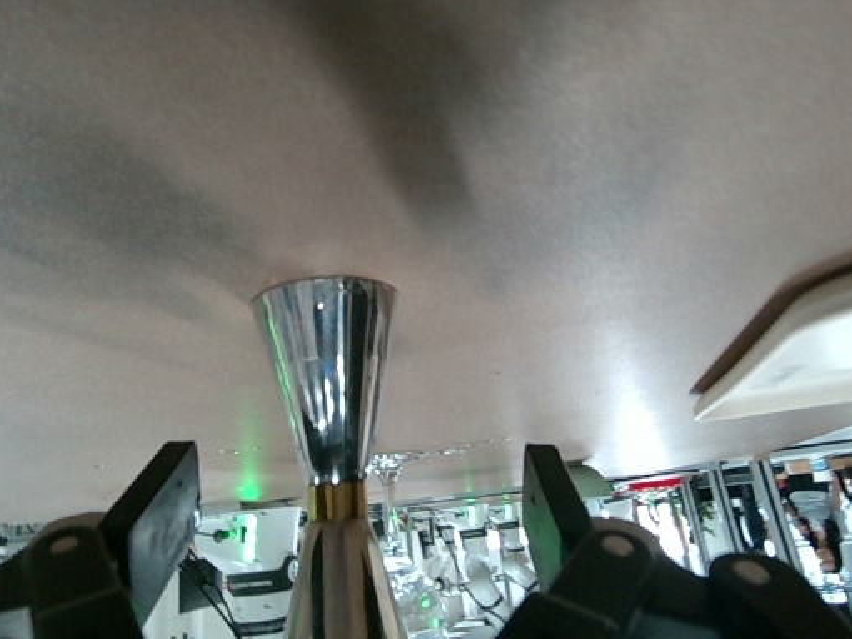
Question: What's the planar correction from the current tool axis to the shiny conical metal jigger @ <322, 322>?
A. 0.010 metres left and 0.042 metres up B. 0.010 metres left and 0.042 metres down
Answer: A

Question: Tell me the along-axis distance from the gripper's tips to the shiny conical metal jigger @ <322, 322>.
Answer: 0.006 metres.

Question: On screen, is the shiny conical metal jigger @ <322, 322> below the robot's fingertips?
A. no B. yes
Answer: A

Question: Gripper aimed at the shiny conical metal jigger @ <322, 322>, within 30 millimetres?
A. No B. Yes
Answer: A

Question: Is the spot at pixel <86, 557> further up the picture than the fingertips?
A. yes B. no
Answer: B

